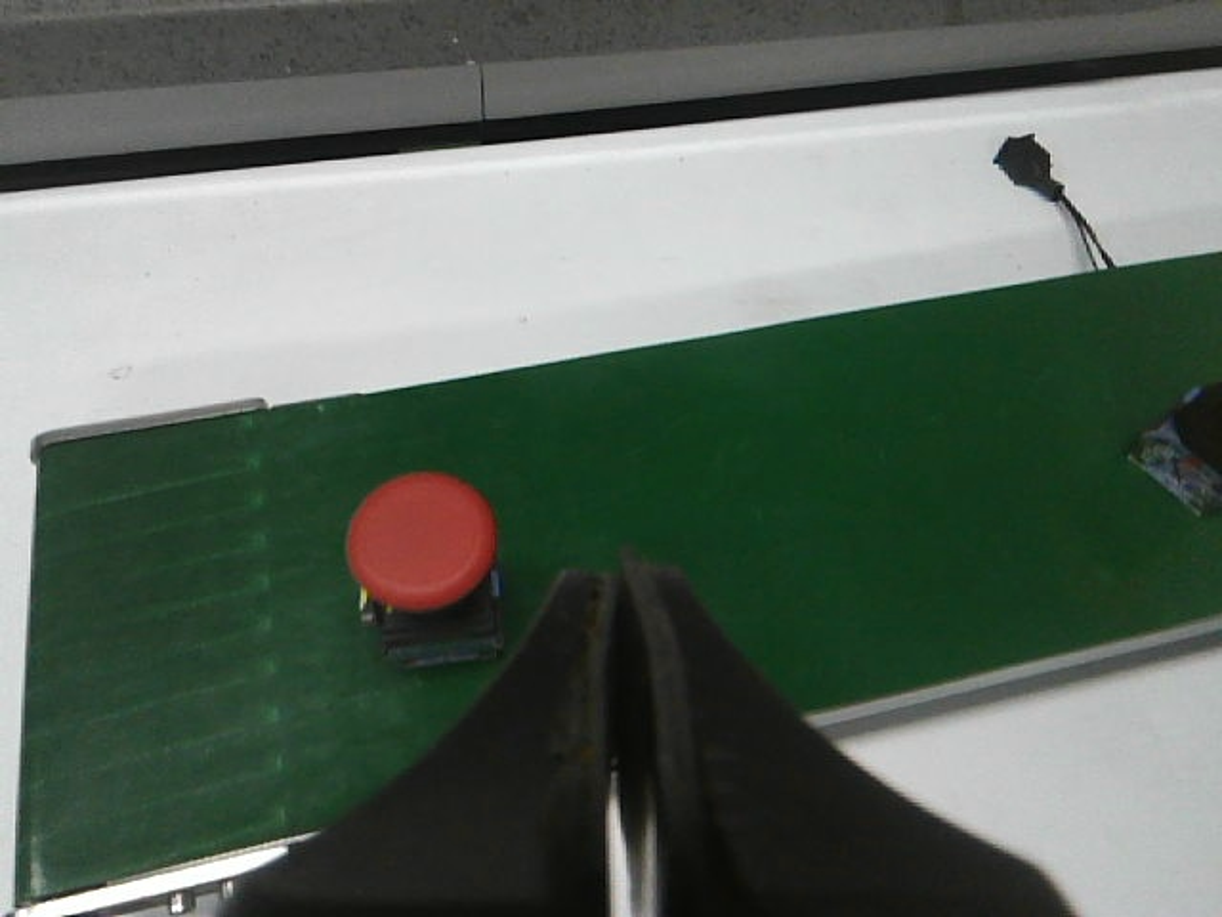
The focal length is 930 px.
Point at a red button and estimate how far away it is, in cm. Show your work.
Position in the image: (422, 533)
Edges: (348, 541), (495, 541)
Apparent size = 495 - 348 = 147 px
Real size: about 3.9 cm
Depth = focal length * real size / apparent size = 930 * 3.9 / 147 = 24.7 cm
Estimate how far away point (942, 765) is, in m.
0.360
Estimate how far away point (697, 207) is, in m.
0.491
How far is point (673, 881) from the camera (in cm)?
7.0
